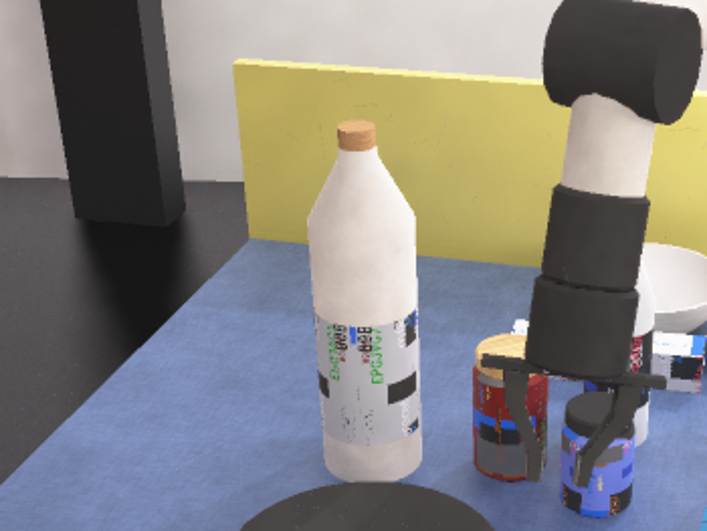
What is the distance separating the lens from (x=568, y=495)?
3.665ft

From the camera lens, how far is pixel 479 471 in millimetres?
1182

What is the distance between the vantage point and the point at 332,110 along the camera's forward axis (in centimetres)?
160.7

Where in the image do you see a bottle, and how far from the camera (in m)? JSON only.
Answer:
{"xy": [366, 315], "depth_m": 1.115}

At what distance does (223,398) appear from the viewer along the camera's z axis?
1335 mm

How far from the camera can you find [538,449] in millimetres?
760

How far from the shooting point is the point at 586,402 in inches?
43.61

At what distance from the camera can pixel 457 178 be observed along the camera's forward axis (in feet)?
5.21

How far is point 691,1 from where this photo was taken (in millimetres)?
744
